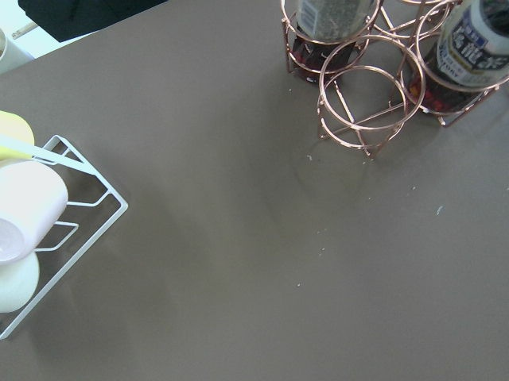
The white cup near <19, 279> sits 34.4 centimeters from the camera.
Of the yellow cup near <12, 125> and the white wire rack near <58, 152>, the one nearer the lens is the yellow cup.
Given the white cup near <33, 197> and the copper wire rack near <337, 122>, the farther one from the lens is the copper wire rack.
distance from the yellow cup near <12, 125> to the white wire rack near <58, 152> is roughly 10.2 centimeters
